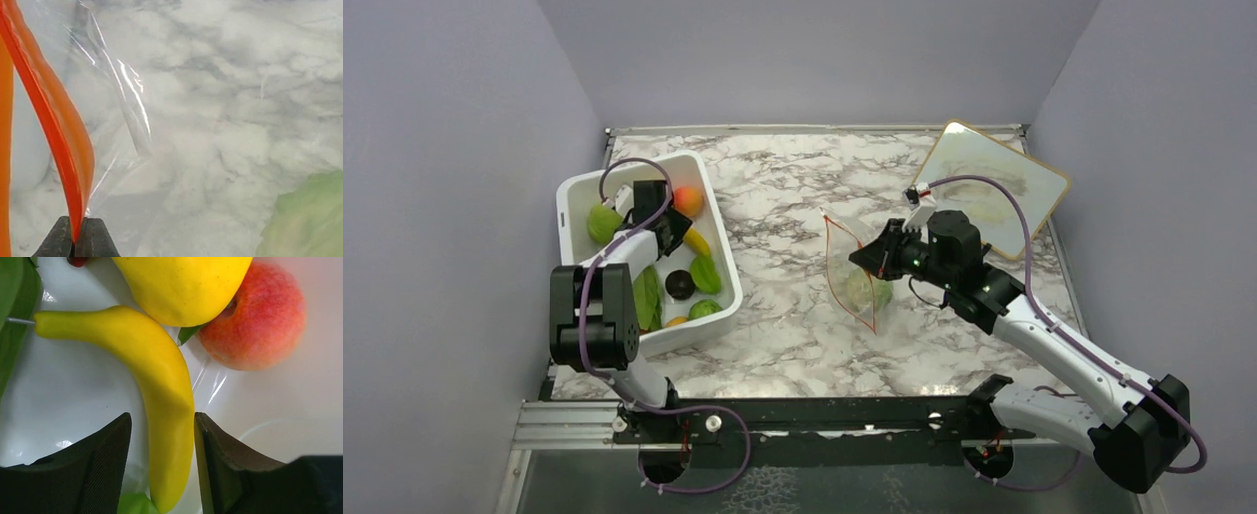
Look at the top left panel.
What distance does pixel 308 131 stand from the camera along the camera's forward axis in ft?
1.088

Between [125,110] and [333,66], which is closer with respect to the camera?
[333,66]

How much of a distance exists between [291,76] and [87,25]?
221 mm

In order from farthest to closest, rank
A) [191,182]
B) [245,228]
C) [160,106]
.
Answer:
[160,106] → [191,182] → [245,228]

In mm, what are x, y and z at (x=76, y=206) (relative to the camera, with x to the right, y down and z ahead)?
(-27, 22, 124)

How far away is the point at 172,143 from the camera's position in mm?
383

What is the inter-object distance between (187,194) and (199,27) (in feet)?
0.473

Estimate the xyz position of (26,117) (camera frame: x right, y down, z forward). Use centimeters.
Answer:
(-13.6, -1.1, 40.5)

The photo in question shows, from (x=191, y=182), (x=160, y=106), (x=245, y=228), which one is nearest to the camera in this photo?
(x=245, y=228)

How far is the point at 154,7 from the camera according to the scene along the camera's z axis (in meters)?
0.428

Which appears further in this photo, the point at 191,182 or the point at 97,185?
the point at 97,185

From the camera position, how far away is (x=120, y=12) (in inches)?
17.63

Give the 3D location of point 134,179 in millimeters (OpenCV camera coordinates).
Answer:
(-34, 45, 393)

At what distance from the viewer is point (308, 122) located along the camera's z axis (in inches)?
13.12

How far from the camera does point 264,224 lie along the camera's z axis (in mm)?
329

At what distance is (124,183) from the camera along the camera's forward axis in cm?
39.6

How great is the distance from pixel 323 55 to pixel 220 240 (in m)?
0.153

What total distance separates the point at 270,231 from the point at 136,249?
5.66 inches

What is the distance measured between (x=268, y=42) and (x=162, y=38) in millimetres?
98

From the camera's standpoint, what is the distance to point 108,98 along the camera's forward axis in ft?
1.407

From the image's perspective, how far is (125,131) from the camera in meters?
0.409

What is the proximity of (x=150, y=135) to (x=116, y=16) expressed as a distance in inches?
5.23

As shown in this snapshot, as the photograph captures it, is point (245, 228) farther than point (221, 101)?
No
